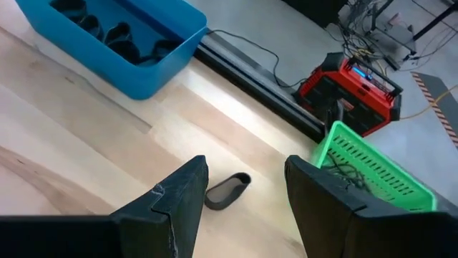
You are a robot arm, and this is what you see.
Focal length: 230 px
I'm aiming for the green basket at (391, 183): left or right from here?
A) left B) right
B

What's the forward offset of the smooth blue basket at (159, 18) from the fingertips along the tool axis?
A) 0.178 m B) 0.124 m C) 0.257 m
C

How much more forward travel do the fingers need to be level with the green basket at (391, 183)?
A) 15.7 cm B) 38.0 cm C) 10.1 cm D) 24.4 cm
A

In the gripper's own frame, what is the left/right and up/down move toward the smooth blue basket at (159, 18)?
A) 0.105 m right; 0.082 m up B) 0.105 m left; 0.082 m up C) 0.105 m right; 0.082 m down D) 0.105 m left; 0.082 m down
B

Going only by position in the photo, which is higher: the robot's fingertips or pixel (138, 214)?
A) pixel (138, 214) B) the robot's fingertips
B

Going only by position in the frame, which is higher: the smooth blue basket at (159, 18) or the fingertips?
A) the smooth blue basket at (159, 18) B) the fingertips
A

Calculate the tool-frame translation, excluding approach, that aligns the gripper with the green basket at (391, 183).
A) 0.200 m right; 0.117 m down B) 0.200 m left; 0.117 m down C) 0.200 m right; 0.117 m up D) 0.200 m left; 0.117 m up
A

